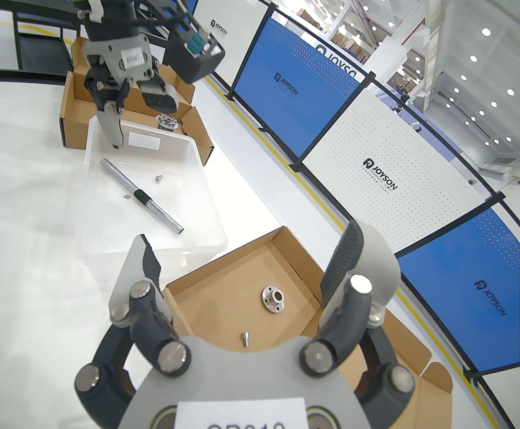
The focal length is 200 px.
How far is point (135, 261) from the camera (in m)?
0.093
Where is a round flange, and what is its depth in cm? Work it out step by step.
Position in the image: (274, 298)
Edges: (262, 302), (284, 297)
Apparent size = sqrt((284 - 262)**2 + (302 - 297)**2) = 23 px
True size ~ 4.6 cm
Depth = focal length * true size / apparent size = 200 * 4.6 / 23 = 40.0 cm
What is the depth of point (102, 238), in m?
0.299
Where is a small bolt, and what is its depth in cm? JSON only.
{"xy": [245, 338], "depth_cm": 31.3}
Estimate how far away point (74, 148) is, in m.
0.380
